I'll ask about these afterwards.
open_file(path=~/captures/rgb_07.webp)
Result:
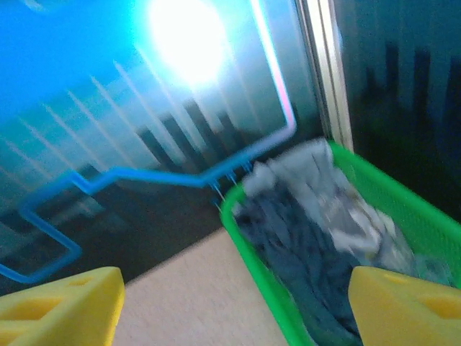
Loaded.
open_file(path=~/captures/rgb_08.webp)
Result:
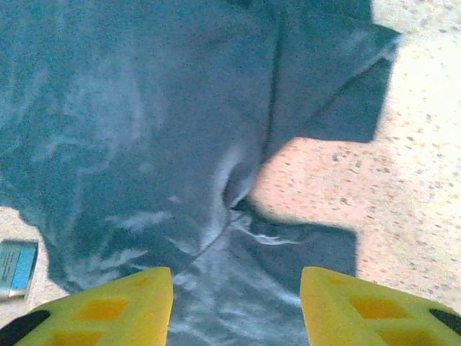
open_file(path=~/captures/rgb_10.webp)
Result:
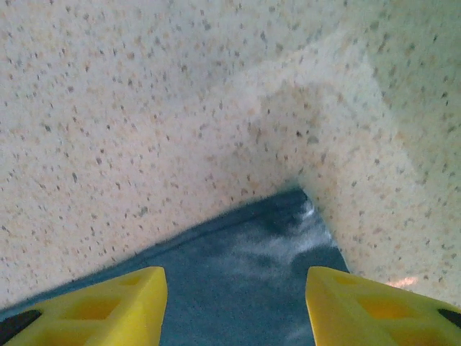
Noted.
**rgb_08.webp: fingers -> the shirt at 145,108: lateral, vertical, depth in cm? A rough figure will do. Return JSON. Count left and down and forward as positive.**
{"left_cm": 8, "down_cm": -1, "forward_cm": 19}

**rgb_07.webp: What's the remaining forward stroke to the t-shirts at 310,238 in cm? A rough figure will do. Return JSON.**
{"answer_cm": 29}

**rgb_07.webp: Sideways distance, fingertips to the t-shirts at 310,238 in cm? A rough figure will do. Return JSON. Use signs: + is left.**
{"left_cm": -12}

